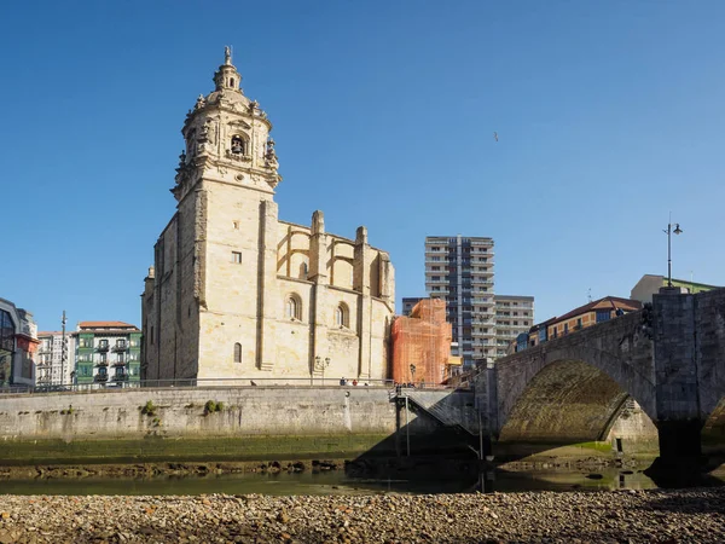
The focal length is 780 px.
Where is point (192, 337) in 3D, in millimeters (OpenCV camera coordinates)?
(-12647, 4906, 58438)

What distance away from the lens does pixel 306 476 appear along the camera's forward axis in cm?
4219

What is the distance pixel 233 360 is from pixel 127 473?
1504 cm

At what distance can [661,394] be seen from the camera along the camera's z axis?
105ft

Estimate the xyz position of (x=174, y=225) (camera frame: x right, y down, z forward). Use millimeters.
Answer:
(-15689, -3884, 65500)

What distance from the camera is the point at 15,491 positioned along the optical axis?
34812 mm

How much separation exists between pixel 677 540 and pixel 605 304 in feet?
198

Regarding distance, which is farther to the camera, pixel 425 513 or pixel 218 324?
pixel 218 324

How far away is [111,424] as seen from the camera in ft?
154

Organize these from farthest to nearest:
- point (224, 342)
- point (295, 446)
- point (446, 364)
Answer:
point (446, 364), point (224, 342), point (295, 446)

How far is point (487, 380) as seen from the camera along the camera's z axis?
51438 mm

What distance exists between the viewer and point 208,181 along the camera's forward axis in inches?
2379

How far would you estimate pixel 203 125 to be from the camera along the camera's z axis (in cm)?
6309

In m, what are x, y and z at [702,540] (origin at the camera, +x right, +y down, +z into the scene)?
(8.82, 6.97, 20.34)

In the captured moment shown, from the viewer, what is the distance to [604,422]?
166 feet

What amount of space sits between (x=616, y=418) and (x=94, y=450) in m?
33.1

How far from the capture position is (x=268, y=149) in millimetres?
65375

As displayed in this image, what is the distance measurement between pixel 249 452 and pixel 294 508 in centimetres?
2276

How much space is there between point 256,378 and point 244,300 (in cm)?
615

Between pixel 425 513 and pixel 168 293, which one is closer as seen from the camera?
pixel 425 513

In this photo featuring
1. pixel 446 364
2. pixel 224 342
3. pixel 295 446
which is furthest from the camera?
pixel 446 364

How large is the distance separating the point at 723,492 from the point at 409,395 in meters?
24.9

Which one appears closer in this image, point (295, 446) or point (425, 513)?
point (425, 513)
